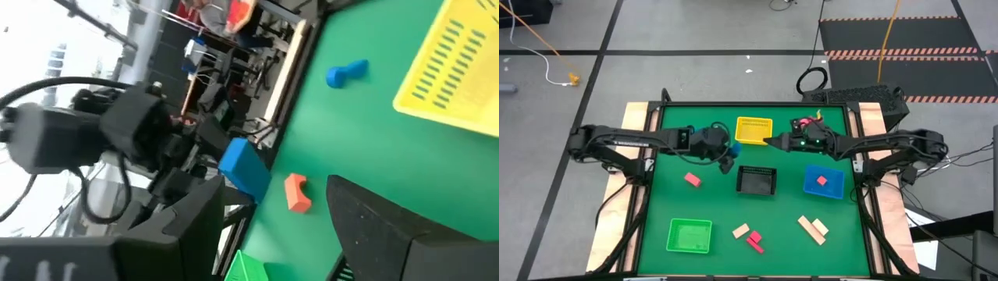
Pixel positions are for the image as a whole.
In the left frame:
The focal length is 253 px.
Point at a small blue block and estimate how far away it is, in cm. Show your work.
Position in the image: (342, 73)
Edge pixels: (326, 80), (366, 69)
Apparent size = √((366 − 326)² + (80 − 69)²) = 41 px
Real size ≈ 7.1 cm
Depth = focal length × real size ÷ apparent size = 253 × 7.1 ÷ 41 = 43.8 cm
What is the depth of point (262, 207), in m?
0.60
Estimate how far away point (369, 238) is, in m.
0.07
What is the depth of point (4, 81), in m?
2.75
